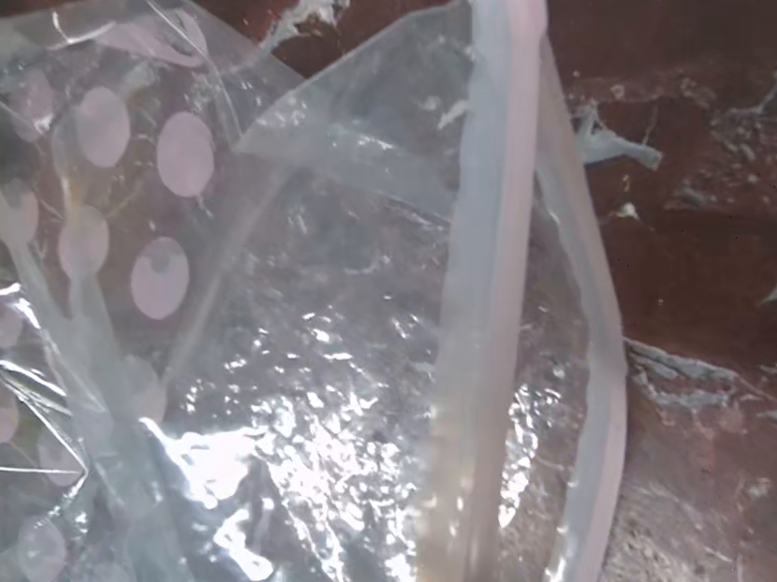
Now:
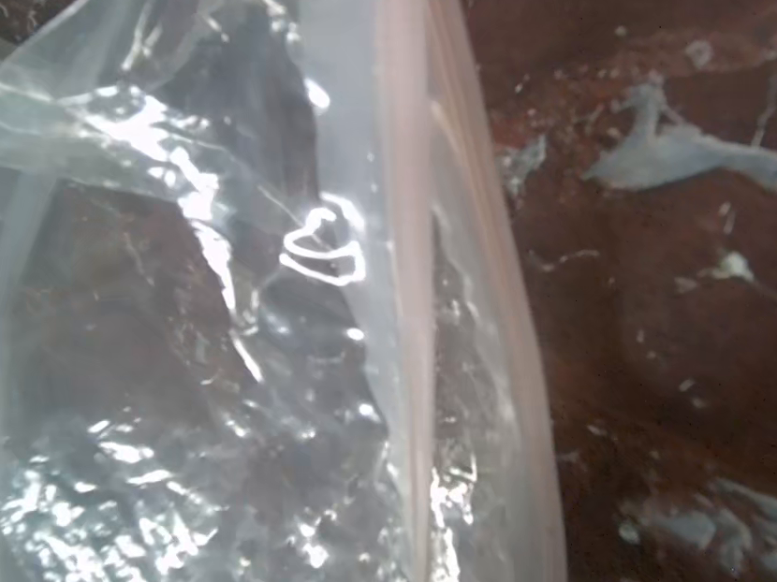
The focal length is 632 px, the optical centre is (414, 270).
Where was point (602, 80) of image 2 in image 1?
[563, 99]
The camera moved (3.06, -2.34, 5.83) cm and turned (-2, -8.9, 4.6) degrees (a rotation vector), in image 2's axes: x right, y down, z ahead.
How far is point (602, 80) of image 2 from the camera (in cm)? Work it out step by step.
Same point in image 1: (563, 99)
Lens distortion: small, but non-square pixels can throw off triangulation
Depth ≈ 9.2 cm
